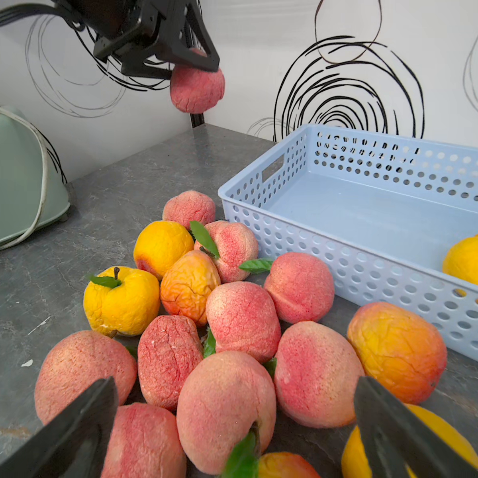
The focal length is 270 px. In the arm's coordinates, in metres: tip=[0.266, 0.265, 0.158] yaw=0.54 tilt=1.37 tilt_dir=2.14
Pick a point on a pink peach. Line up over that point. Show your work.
Pink peach: pixel (228, 394)
Where the gripper would land: (254, 466)
Offset right in the picture ~ -0.013 m
Offset up in the picture ~ 0.030 m
Picture right, in the arm's axes = (cos(yaw), sin(yaw)) = (cos(0.54), sin(0.54)) = (0.858, 0.514)
Picture up, in the arm's axes = (-sin(yaw), cos(yaw)) = (-0.514, 0.858)
Move = offset right * picture right + offset up * picture up = -0.013 * (0.858, 0.514) + 0.030 * (-0.514, 0.858) = (-0.027, 0.019) m
New position = tip + move = (0.266, 0.265) + (-0.027, 0.019) = (0.239, 0.284) m
Distance to move = sqrt((-0.027)**2 + 0.019**2) = 0.033 m
Lined up already (within 0.02 m)? 0.033 >= 0.02, so no
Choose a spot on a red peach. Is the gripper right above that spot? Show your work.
Red peach: pixel (88, 357)
Where the gripper would land: (254, 466)
Offset right in the picture ~ -0.123 m
Offset up in the picture ~ 0.062 m
Picture right, in the arm's axes = (cos(yaw), sin(yaw)) = (cos(0.54), sin(0.54)) = (0.858, 0.514)
Picture up, in the arm's axes = (-sin(yaw), cos(yaw)) = (-0.514, 0.858)
Move = offset right * picture right + offset up * picture up = -0.123 * (0.858, 0.514) + 0.062 * (-0.514, 0.858) = (-0.137, -0.010) m
New position = tip + move = (0.266, 0.265) + (-0.137, -0.010) = (0.129, 0.255) m
Distance to move = sqrt((-0.137)**2 + (-0.010)**2) = 0.137 m
Lined up (within 0.02 m)? 0.137 >= 0.02, so no
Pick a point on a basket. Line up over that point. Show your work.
Basket: pixel (372, 201)
Where the gripper would land: (254, 466)
Offset right in the picture ~ 0.193 m
Offset up in the picture ~ 0.316 m
Picture right, in the arm's axes = (cos(yaw), sin(yaw)) = (cos(0.54), sin(0.54)) = (0.858, 0.514)
Picture up, in the arm's axes = (-sin(yaw), cos(yaw)) = (-0.514, 0.858)
Move = offset right * picture right + offset up * picture up = 0.193 * (0.858, 0.514) + 0.316 * (-0.514, 0.858) = (0.003, 0.370) m
New position = tip + move = (0.266, 0.265) + (0.003, 0.370) = (0.269, 0.635) m
Distance to move = sqrt(0.003**2 + 0.370**2) = 0.370 m
Lined up already (within 0.02 m)? 0.370 >= 0.02, so no
